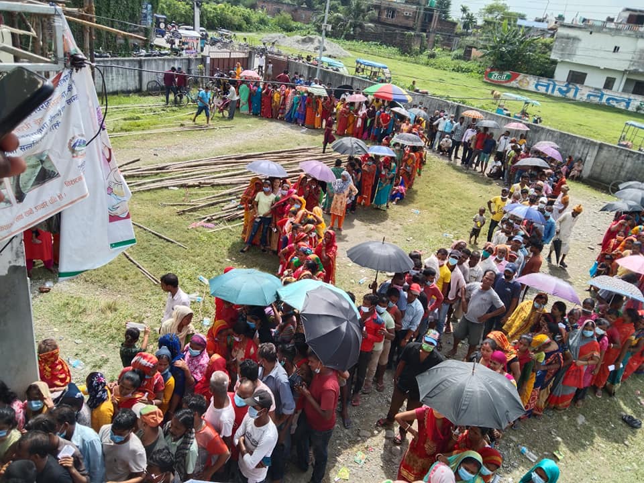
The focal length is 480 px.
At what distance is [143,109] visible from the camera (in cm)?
1994

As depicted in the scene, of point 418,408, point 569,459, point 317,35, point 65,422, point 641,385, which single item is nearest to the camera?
point 65,422

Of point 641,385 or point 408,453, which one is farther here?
point 641,385

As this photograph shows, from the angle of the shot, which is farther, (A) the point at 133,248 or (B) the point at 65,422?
(A) the point at 133,248

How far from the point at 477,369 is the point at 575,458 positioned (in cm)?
273

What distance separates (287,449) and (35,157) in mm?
3500

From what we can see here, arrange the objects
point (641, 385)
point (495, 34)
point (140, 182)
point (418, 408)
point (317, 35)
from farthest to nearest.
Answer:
point (317, 35) > point (495, 34) > point (140, 182) > point (641, 385) > point (418, 408)

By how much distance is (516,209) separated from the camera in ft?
32.0

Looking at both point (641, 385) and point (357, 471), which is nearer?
point (357, 471)

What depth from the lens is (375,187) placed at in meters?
13.3

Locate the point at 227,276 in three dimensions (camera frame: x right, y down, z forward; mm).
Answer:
(-1178, 432, 5980)

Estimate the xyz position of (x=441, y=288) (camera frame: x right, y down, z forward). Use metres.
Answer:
(1.89, 0.75, 7.61)

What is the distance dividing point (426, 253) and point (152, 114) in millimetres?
13383

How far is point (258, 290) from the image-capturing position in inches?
224

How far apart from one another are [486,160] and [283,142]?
7641 millimetres

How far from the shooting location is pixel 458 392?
4.30 meters

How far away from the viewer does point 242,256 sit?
9.82 meters

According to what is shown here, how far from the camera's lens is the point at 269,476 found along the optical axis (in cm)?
487

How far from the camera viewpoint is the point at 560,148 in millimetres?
19516

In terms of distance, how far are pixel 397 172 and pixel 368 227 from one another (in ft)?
9.72

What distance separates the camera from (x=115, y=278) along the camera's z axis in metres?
8.29

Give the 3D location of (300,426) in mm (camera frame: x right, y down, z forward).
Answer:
(-221, 1932, 5004)

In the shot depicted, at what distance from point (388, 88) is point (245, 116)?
260 inches
